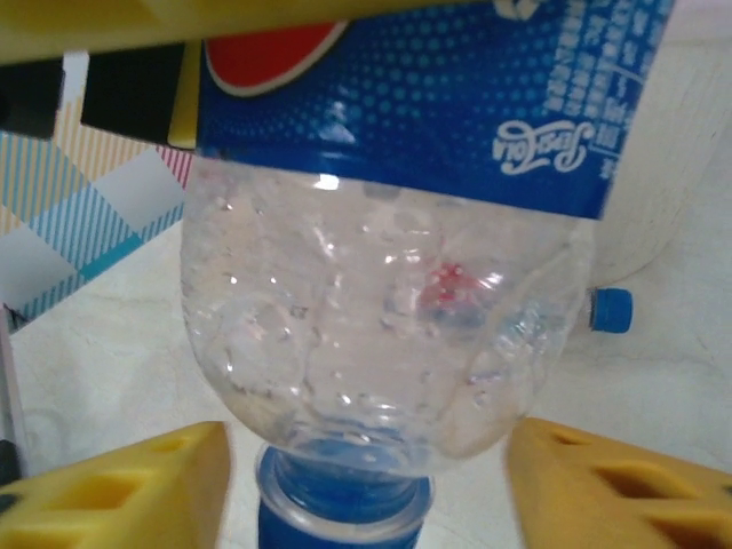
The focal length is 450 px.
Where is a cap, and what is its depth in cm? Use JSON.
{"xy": [613, 302], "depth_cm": 29.5}
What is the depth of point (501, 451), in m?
0.295
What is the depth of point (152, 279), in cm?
51.3
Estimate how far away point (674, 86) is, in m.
0.215
